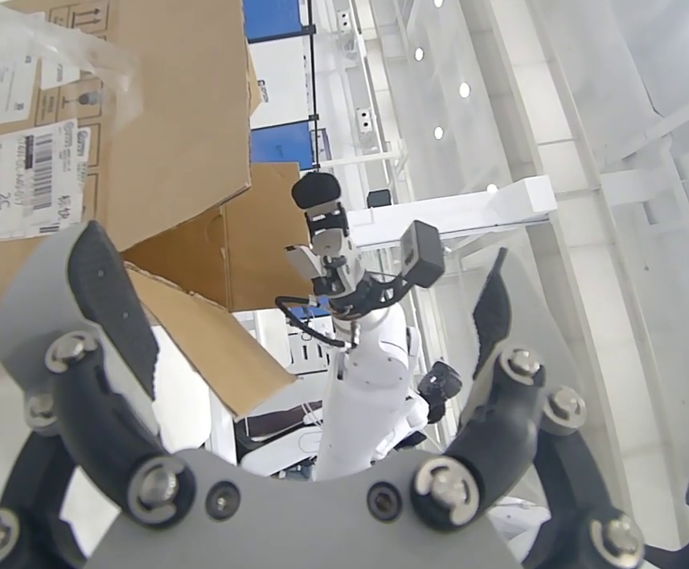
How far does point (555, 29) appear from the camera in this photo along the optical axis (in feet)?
14.302

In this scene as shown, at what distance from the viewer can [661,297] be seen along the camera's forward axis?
4385 millimetres

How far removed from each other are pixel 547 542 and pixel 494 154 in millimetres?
5997

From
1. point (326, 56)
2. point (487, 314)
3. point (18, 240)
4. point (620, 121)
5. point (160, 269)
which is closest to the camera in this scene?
point (487, 314)

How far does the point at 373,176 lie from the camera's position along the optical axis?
21.430ft

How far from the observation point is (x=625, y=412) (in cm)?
456.3

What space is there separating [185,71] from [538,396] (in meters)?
0.230

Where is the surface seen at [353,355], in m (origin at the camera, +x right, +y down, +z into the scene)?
(0.011, 0.087, 0.500)

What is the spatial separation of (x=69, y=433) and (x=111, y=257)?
0.157 feet

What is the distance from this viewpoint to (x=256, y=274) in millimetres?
516

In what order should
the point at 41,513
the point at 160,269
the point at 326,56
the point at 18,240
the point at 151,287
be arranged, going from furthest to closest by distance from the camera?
1. the point at 326,56
2. the point at 160,269
3. the point at 151,287
4. the point at 18,240
5. the point at 41,513

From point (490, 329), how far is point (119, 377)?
0.295ft

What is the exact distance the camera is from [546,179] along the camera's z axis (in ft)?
15.404

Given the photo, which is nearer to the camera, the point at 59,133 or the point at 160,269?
the point at 59,133

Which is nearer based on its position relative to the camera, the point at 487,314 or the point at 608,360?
the point at 487,314

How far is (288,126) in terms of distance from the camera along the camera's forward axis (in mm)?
4061

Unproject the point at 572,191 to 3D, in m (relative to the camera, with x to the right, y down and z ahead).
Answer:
(2.646, -1.089, 4.574)

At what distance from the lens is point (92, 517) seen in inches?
16.66

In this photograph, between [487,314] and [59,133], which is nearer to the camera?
[487,314]

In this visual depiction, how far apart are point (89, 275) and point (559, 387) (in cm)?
10.6

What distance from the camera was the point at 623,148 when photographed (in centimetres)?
415.6

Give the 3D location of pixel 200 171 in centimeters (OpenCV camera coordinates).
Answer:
(-7.4, -5.8, 18.7)

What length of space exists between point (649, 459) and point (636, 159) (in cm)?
328.3
